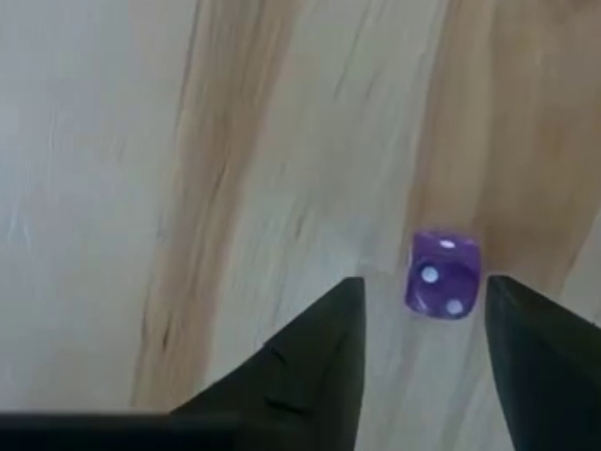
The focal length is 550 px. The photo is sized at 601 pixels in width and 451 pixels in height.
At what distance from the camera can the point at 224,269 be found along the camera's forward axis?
0.424ft

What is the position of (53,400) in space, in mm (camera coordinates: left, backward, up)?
(63, -154, -45)

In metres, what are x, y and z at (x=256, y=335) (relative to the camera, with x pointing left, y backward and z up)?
(0.010, -0.135, -0.026)

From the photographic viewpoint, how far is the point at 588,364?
66 millimetres

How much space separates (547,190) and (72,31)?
0.331ft

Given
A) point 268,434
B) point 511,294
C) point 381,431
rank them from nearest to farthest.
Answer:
point 268,434
point 511,294
point 381,431

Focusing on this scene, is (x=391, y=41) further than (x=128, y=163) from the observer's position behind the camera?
No

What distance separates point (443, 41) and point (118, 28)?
0.064 meters

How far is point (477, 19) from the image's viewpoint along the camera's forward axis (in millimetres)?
98

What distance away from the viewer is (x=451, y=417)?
133mm

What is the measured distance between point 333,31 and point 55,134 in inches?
2.51

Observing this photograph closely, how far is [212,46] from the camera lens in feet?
0.363

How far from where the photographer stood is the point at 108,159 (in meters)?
0.124

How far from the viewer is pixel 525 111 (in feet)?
0.337

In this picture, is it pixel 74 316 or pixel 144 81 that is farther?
pixel 74 316

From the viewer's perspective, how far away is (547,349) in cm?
7.4

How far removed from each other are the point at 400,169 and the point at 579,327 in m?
0.048

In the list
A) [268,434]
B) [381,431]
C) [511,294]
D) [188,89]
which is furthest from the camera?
[381,431]

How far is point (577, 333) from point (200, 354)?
9.2 cm

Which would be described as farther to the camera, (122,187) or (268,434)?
(122,187)

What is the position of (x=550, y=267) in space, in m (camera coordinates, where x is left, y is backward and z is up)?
(-0.054, -0.114, -0.009)

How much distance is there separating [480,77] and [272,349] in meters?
0.065

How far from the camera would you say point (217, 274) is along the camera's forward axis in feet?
0.427
